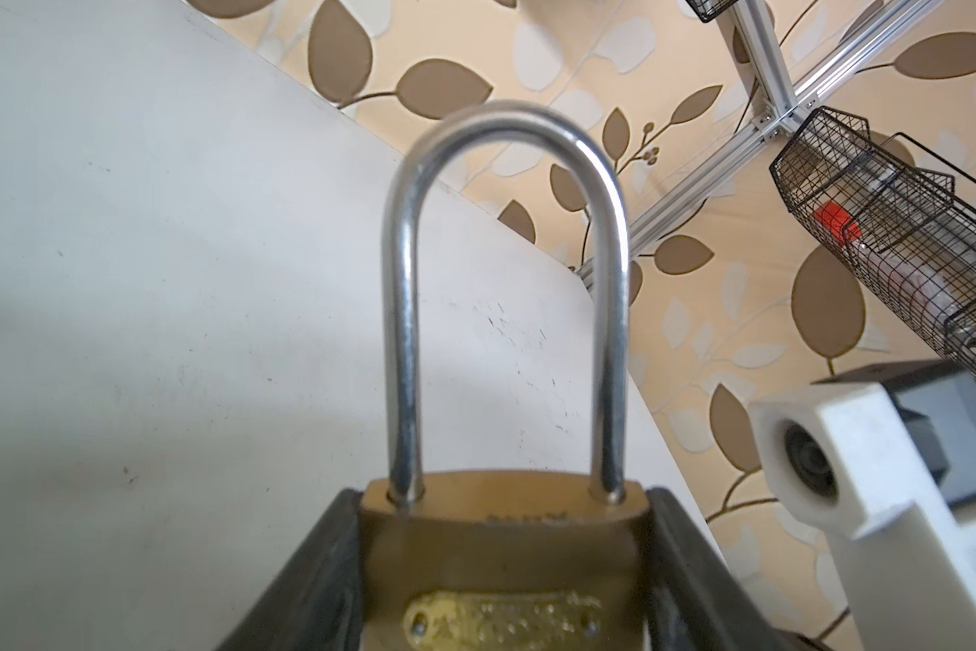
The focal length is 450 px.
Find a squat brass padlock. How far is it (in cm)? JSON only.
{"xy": [503, 569], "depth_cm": 7.4}
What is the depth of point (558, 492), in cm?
8.5
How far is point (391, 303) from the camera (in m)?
0.082
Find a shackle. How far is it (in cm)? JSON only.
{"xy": [526, 122], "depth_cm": 7.9}
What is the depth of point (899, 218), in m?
0.536
